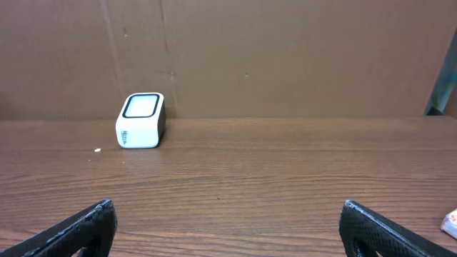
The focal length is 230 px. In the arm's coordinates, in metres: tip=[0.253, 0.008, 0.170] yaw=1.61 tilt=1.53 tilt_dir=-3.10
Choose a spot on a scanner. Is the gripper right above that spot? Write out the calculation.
Scanner: pixel (141, 121)
Going straight down, the gripper lands: below the picture
Gap right in the picture ≈ -0.188 m
Gap up in the picture ≈ 0.373 m
Picture right, in the arm's axes = (cos(yaw), sin(yaw)) = (cos(1.61), sin(1.61)) = (-0.039, 0.999)
Picture up, in the arm's axes = (-sin(yaw), cos(yaw)) = (-0.999, -0.039)
Move = gap right × picture right + gap up × picture up = -0.188 × (-0.039, 0.999) + 0.373 × (-0.999, -0.039) = (-0.365, -0.202) m
Target = tip + move = (0.253, 0.008) + (-0.365, -0.202) = (-0.112, -0.194) m
Length of the move = √((-0.365)² + (-0.202)²) = 0.417 m
Lined up (within 0.02 m)? 0.417 ≥ 0.02, so no
